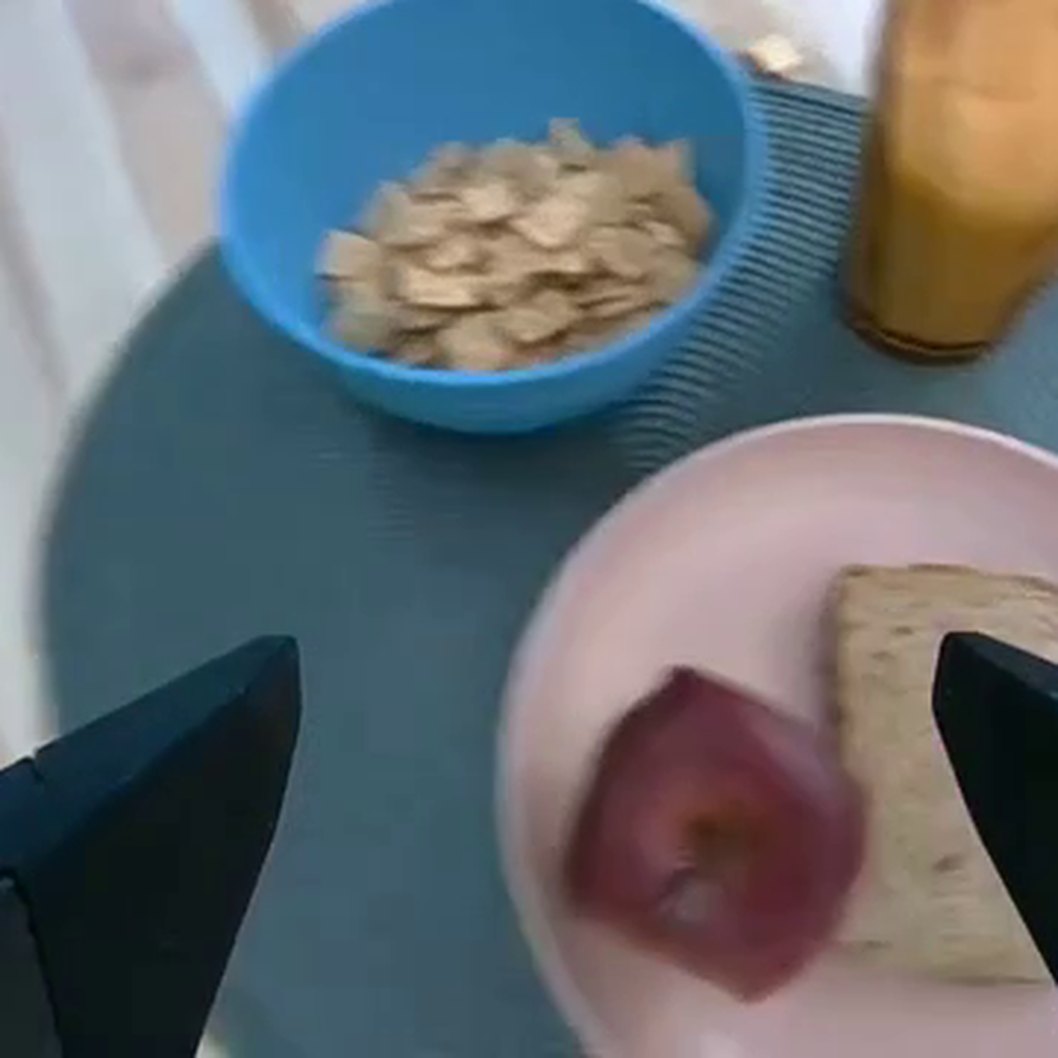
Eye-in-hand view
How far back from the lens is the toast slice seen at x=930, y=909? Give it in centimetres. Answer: 22.3
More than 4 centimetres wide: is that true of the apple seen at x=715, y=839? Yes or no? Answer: yes
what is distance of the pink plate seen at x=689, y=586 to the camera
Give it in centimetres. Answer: 27.1
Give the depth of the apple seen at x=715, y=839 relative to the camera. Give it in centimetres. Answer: 18.0
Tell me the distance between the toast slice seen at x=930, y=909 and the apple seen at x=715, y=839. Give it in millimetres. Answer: 78
